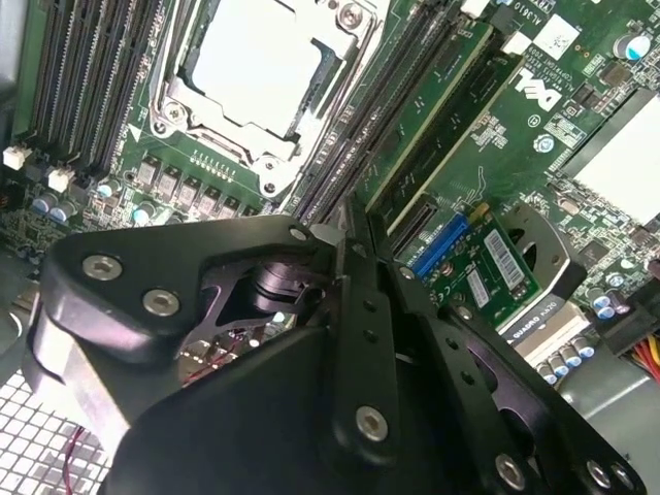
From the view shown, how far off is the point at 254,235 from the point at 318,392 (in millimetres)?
47

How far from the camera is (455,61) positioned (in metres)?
0.150

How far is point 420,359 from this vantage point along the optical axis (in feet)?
0.315

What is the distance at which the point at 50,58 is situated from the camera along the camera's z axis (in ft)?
0.557

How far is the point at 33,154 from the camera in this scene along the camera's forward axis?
183mm

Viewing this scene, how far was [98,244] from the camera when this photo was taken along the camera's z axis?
0.078 meters

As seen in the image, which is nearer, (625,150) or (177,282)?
(177,282)

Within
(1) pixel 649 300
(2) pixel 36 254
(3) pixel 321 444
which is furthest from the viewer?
(2) pixel 36 254

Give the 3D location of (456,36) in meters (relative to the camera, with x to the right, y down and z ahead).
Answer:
(0.048, -0.079, 0.154)

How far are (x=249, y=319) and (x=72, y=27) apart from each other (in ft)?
0.481

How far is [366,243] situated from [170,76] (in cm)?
10.9

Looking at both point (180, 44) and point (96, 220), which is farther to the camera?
point (96, 220)

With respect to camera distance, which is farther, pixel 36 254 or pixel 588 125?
pixel 36 254

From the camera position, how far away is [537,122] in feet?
0.563

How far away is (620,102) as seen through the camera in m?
0.166

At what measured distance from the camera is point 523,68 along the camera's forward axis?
16.2 centimetres

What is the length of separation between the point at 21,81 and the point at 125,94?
47mm

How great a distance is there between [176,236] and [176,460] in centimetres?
5.0

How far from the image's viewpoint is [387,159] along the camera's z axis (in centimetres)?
16.9

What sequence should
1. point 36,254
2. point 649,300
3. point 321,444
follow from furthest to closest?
point 36,254 > point 649,300 > point 321,444

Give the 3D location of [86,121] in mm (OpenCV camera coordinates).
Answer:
(-109, -55, 182)

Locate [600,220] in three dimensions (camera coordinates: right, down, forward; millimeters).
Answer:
(130, -12, 193)

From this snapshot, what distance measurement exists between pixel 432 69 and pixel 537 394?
0.405ft
